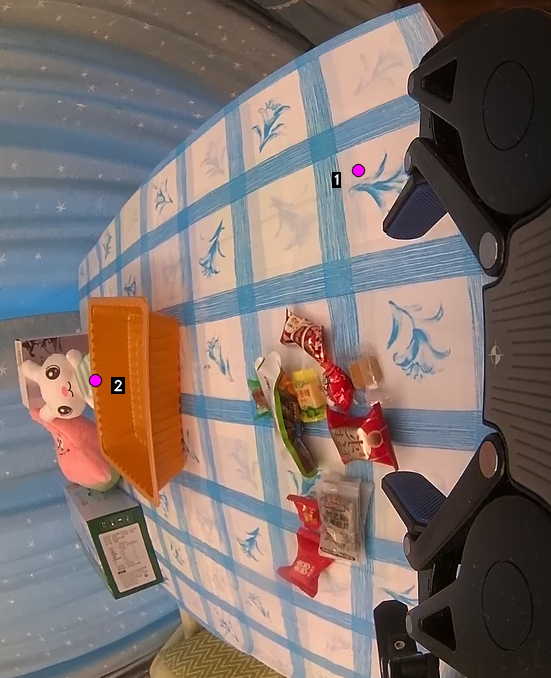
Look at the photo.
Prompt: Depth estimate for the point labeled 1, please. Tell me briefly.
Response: Its depth is about 25.1 cm.

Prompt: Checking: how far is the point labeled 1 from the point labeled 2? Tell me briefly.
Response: 49.3 cm

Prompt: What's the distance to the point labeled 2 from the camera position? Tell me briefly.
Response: That's 52.8 cm.

